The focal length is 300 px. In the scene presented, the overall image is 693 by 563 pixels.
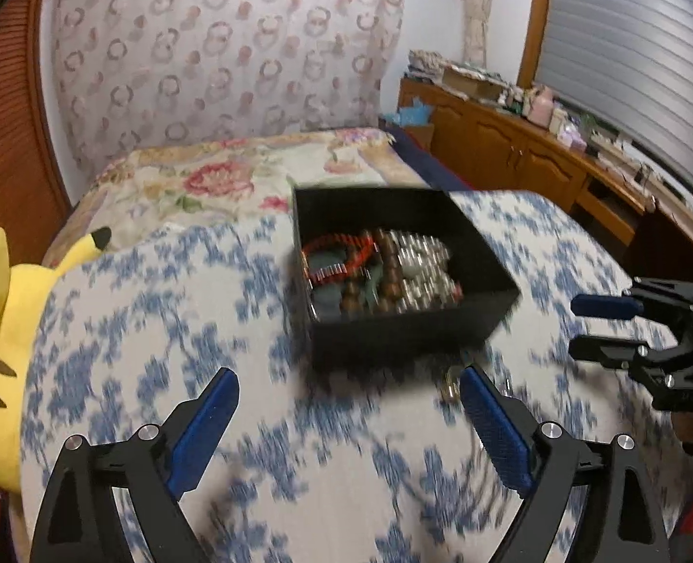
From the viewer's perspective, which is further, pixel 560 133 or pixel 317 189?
pixel 560 133

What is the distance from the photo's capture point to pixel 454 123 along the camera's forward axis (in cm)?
154.8

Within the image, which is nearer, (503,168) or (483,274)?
(483,274)

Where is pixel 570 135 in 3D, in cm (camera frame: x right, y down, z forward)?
(105.9, -70.7, 100.3)

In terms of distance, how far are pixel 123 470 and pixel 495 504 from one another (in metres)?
0.177

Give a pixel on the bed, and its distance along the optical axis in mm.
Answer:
[166, 327], 187 mm

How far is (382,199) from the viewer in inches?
9.40

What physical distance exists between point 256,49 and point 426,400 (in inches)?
79.25

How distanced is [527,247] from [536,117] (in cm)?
151.5

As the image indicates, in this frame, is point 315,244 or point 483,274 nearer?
point 483,274

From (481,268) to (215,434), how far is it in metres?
0.191

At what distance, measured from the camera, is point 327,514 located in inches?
4.63

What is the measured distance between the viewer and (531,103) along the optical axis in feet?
4.019

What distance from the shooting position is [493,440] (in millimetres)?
78

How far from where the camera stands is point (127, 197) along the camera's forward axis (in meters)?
0.771

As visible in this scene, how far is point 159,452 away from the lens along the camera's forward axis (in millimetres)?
60

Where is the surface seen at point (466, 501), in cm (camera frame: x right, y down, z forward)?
(6.6, 12.1, 12.3)

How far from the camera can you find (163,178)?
2.961 feet
